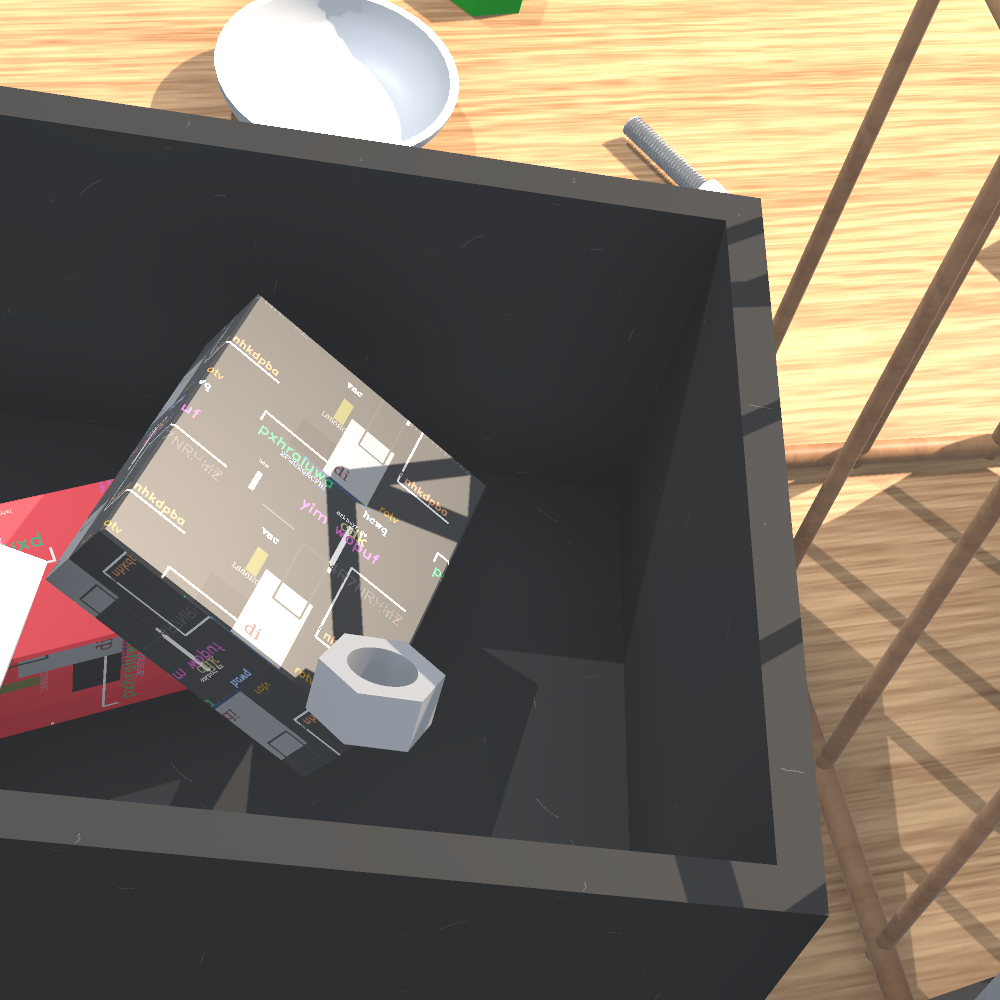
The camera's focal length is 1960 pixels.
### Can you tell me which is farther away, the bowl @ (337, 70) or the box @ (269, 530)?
the bowl

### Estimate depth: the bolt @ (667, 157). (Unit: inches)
27 inches

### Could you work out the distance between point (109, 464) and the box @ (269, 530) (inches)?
5 inches

